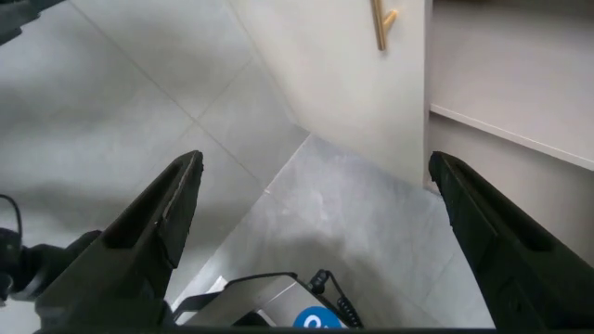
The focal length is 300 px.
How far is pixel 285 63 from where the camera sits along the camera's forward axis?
661 mm

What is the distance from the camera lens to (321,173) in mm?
927

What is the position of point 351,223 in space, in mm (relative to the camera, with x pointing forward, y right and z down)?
(833, 160, 154)

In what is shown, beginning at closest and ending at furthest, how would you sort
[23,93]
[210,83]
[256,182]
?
[23,93] → [210,83] → [256,182]

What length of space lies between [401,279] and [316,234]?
0.249 meters

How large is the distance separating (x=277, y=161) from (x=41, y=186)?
580 mm

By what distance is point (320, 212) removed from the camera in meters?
0.878

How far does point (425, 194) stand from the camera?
2.630ft

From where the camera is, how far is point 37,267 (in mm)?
436

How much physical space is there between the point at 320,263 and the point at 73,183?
1.983ft

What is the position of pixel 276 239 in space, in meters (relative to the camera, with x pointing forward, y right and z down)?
(0.902, -0.052, 0.217)

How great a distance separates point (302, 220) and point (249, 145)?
10.61 inches

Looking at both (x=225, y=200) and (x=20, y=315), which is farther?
(x=225, y=200)

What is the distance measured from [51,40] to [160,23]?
6.71 inches

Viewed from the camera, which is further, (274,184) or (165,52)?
(274,184)

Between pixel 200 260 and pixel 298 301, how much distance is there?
45.6cm

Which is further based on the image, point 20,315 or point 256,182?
point 256,182

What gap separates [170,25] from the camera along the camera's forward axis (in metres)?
0.564

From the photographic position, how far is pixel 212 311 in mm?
652

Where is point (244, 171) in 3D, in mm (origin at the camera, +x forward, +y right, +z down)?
(878, -142, 11)

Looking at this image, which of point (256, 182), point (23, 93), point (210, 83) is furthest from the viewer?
point (256, 182)

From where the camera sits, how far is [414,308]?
27.68 inches

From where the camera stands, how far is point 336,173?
90.8 cm
